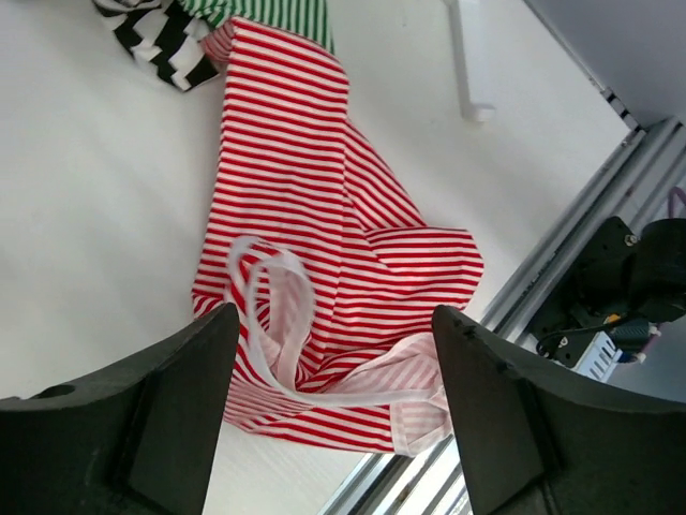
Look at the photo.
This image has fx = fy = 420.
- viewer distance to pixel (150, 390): 3.1 in
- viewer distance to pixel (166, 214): 14.6 in
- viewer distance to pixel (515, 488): 3.3 in
